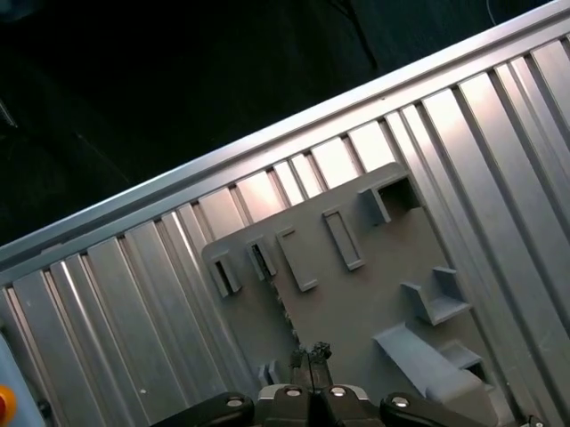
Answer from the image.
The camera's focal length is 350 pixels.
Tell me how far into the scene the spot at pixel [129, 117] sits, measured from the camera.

Its depth is about 1157 millimeters.

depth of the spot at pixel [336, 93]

About 1163 millimeters from the camera.

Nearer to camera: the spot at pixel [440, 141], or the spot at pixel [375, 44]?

The spot at pixel [440, 141], it seems.

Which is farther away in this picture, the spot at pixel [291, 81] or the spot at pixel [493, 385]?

The spot at pixel [291, 81], it's more distant.

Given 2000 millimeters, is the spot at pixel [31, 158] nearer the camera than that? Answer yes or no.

Yes

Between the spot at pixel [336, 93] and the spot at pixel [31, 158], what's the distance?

Around 1038 millimeters, point to point.

